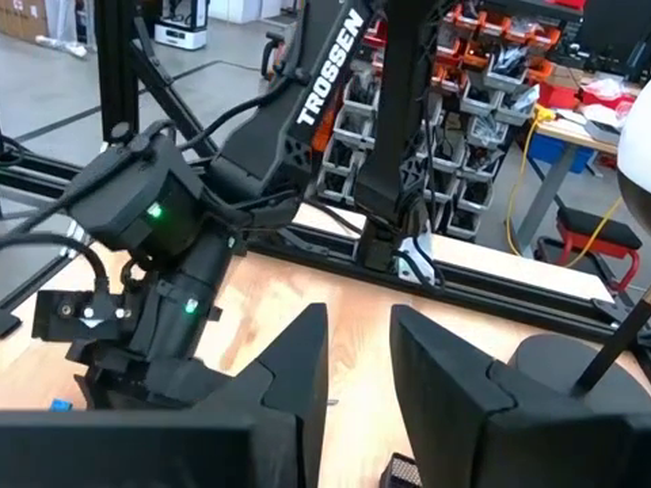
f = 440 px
What margin of depth does the point at <50, 54> have over the point at <368, 174>? Answer in metres. Return JSON.

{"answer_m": 3.3}

Depth estimate for the point at <38, 57>, please. Answer in metres. Return JSON.

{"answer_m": 3.7}

How far would I have to move to get from the point at <50, 54> to the point at <77, 79> in a straight line? Answer in metres. Return JSON.

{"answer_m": 0.7}

closer to camera: the point at <77, 79> or the point at <220, 37>? Return JSON.

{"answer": "point at <77, 79>"}

How much distance separates the camera from the point at <601, 335>? Answer in metres. Return JSON.

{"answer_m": 0.6}

The point at <220, 37> from the point at <601, 335>, distance? Answer in metres. Return JSON.

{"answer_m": 5.7}

